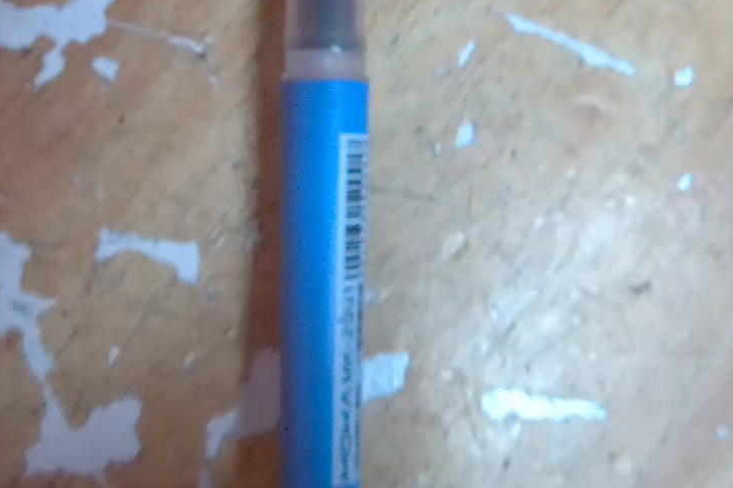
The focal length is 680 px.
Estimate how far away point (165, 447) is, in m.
0.10
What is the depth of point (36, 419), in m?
0.10
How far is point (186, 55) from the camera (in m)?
0.10
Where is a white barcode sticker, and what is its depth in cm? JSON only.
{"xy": [354, 144], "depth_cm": 8.5}
